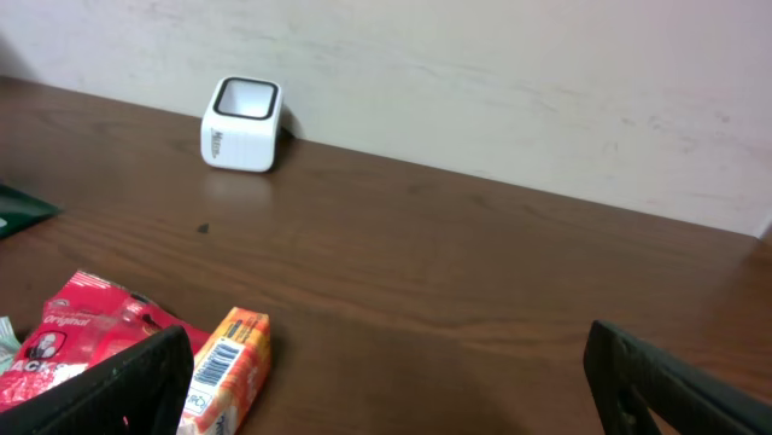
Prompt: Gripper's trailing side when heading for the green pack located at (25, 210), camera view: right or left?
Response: Right.

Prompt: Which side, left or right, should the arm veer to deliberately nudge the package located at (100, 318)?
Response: Left.

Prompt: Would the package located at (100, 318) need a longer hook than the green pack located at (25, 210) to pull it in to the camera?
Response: No.

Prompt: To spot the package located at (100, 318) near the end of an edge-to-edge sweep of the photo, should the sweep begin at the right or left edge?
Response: Right.

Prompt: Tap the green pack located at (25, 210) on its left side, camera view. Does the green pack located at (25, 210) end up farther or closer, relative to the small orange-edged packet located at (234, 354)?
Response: Closer.

